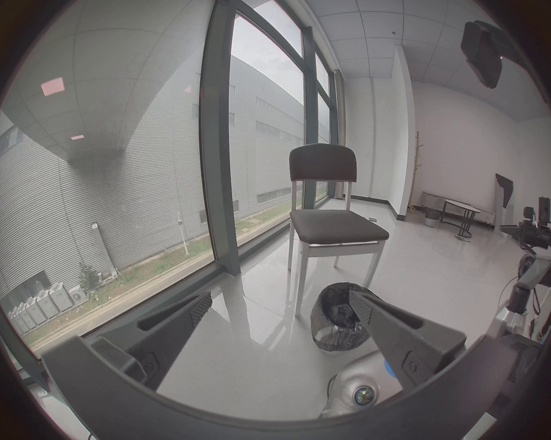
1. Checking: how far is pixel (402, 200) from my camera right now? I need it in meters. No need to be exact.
about 1.82 meters
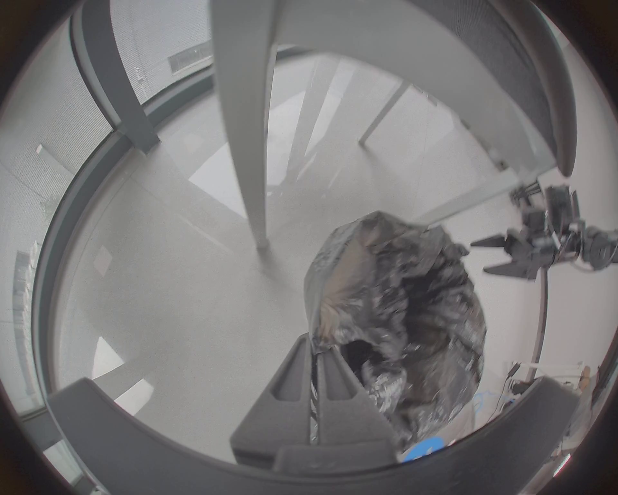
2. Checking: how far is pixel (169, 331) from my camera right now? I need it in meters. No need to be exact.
about 0.27 meters
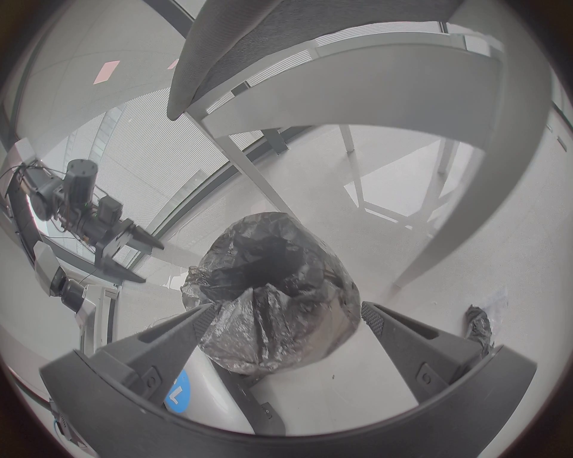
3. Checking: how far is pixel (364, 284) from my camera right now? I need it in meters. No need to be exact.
about 0.33 meters
